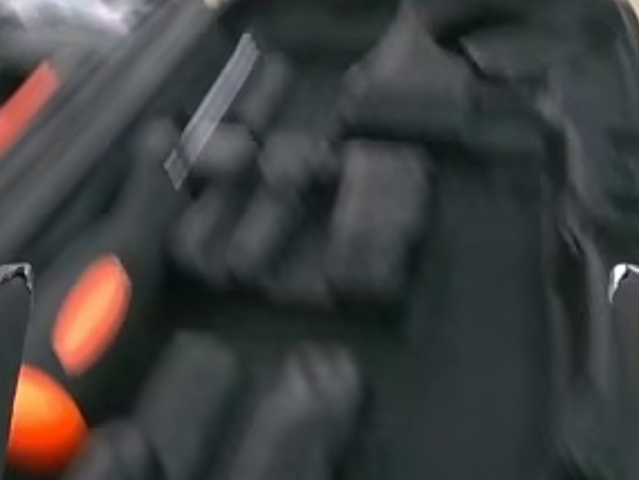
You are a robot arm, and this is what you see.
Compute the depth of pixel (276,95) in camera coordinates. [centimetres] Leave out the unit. 27
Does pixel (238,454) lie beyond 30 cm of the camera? no
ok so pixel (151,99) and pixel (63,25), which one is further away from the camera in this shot pixel (63,25)
